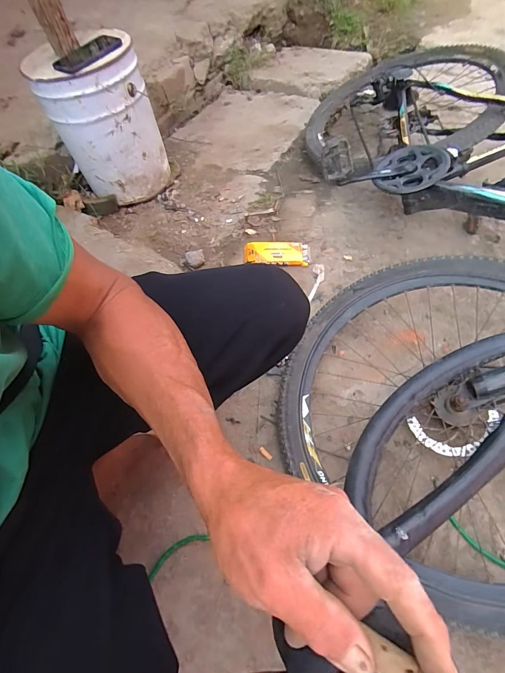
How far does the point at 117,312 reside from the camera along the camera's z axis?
31.5cm

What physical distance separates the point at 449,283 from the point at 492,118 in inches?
24.78

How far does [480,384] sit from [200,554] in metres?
0.566

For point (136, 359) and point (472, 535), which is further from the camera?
point (472, 535)

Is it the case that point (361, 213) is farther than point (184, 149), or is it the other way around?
point (184, 149)

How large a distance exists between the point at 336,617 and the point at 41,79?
116.0 cm

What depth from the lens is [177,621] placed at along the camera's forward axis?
55.1 centimetres

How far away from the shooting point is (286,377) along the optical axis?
2.318 ft

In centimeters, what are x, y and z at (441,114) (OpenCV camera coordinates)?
(64.8, -76.2, 115.9)

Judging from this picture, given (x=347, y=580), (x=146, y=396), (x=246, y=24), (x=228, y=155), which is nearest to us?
(x=347, y=580)

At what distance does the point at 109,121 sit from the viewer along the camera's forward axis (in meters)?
0.900

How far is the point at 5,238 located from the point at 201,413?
0.596 ft

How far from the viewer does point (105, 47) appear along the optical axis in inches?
34.90

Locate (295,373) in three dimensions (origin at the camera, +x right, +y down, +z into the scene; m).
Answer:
(0.089, 0.077, 0.708)

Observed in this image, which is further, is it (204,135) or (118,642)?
(204,135)

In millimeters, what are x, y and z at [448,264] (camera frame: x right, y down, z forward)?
(416, -153, 716)

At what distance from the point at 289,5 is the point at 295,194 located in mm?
1740

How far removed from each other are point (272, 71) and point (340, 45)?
65.0cm

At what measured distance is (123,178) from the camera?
103.8 cm

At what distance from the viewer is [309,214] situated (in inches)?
41.98

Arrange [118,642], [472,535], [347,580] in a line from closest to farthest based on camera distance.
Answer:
1. [347,580]
2. [118,642]
3. [472,535]

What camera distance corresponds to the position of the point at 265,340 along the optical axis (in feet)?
1.291

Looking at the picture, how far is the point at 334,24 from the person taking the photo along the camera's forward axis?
2023mm
